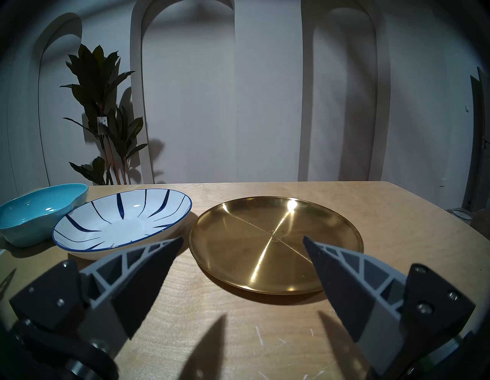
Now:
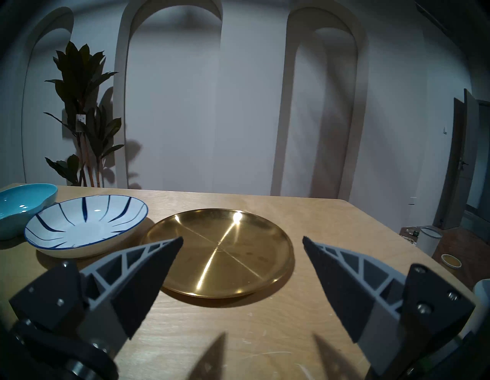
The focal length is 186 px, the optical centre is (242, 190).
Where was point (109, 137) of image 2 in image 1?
[132, 137]
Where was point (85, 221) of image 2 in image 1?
[122, 218]
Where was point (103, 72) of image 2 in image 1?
[120, 73]
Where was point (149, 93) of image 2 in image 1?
[167, 90]
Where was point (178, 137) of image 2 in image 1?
[199, 132]
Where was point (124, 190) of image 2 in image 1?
[158, 185]
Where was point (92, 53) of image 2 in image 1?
[106, 54]
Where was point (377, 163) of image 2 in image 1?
[407, 144]
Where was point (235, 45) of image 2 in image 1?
[251, 32]
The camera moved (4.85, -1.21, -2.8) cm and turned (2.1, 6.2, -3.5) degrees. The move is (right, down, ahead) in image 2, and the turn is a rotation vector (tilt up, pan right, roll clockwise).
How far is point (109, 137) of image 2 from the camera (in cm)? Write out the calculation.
Same point in image 1: (132, 137)
Lens distortion: too large to triangulate
Depth by eye ≈ 130.2 cm
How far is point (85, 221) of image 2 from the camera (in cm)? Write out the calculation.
Same point in image 1: (122, 218)
Lens distortion: too large to triangulate
Depth by eye ≈ 30.7 cm
